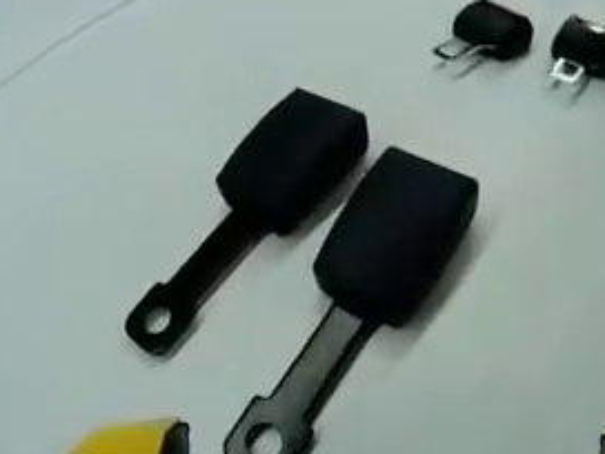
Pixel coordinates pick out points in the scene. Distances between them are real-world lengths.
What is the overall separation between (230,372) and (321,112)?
0.133m

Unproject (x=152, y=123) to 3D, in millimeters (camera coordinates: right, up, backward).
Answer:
(-98, 64, -287)

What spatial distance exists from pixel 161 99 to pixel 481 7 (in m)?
0.241

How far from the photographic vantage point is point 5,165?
0.930 ft

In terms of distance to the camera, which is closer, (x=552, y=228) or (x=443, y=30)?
(x=552, y=228)

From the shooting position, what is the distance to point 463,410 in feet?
0.539

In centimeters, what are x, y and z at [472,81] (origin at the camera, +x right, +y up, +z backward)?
(11.0, 9.6, -28.5)

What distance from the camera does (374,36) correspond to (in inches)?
12.81

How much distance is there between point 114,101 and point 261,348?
21.3 centimetres

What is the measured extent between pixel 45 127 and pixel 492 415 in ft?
1.069

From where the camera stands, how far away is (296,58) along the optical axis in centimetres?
31.4

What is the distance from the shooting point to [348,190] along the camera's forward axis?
23.8 cm

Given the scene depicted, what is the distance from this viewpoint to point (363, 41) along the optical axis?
1.055ft

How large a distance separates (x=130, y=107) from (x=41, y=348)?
0.558 feet

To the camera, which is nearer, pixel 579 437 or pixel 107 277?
pixel 579 437

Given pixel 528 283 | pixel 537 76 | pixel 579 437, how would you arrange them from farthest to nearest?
pixel 537 76, pixel 528 283, pixel 579 437

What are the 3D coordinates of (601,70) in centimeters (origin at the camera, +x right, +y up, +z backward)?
(21.5, 11.5, -28.0)

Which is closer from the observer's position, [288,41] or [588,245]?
[588,245]

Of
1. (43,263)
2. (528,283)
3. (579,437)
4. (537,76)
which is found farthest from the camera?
(537,76)

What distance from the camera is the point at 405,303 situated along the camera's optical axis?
181 millimetres

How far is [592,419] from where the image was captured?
152mm

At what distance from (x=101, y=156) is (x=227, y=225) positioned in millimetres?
110

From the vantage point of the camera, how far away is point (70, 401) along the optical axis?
182 millimetres
